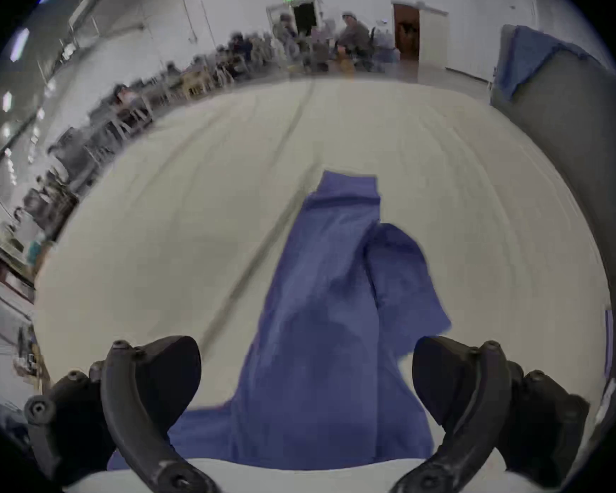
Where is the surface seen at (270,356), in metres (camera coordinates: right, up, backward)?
(-0.036, -0.106, -0.175)

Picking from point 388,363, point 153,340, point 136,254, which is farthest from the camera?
point 136,254

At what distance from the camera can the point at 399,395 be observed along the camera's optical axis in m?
0.143

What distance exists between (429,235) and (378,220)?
0.074 m

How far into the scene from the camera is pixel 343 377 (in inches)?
6.20

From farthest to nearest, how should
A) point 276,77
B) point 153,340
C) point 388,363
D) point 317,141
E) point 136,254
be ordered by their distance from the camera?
point 276,77 > point 317,141 > point 136,254 > point 153,340 > point 388,363

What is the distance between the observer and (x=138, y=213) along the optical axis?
13.09 inches

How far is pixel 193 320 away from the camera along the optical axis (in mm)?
207

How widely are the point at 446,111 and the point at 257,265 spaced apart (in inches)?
30.40

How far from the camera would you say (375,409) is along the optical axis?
13.7cm

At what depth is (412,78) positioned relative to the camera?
107.20 inches

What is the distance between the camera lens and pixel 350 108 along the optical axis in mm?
486

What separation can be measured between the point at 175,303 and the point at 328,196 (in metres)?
0.260

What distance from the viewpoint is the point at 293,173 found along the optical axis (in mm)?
328

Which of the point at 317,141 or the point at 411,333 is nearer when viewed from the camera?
the point at 411,333

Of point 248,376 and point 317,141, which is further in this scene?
point 317,141

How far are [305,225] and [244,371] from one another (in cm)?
19.0

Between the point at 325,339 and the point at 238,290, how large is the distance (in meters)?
0.113

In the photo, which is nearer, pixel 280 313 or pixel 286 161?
pixel 280 313

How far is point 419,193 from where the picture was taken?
279 mm

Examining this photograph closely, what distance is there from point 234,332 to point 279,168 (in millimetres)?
278

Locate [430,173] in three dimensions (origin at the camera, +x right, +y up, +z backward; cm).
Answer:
(22.2, 13.0, -30.3)

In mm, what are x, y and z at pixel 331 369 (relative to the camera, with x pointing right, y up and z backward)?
(22, -113, -162)
